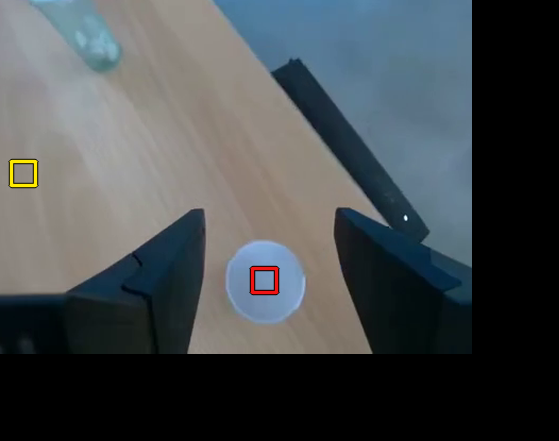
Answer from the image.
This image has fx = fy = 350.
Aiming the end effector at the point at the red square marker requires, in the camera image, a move down.
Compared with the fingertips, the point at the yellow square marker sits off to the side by 0.134 m to the left.
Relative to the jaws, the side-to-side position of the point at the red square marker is 0.004 m to the left.
